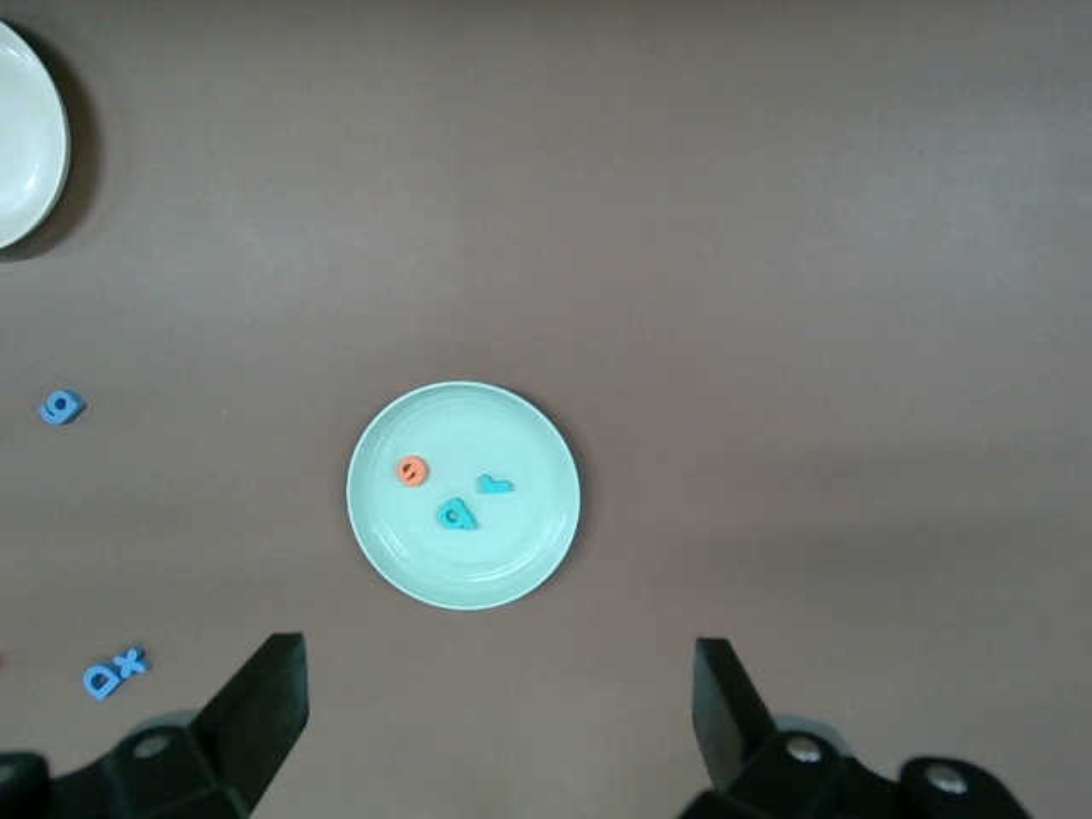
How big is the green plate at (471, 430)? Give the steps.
True size: about 19.8 cm
Edges: (347, 495), (579, 495)
Apparent size = 579 - 347 = 232 px
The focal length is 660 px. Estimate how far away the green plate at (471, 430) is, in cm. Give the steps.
Distance = focal length * true size / apparent size = 660 * 19.8 / 232 = 56.3 cm
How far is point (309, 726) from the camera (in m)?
0.622
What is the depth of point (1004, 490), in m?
0.566
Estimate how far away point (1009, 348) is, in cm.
55.1
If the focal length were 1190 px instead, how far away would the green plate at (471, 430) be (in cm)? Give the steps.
Distance = focal length * true size / apparent size = 1190 * 19.8 / 232 = 101.6 cm
